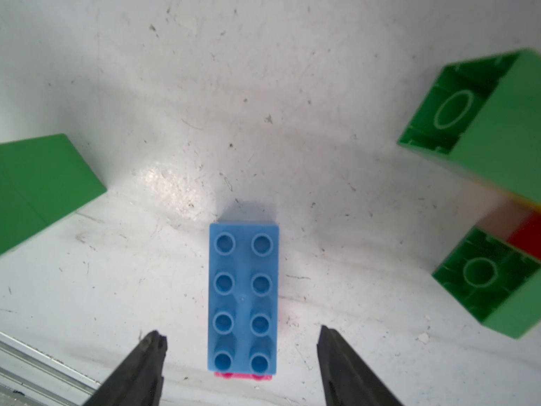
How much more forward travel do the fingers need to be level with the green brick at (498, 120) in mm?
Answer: 15 mm
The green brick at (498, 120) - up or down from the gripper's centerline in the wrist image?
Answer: up
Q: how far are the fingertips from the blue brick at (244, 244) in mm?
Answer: 38 mm
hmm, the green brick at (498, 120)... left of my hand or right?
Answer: right
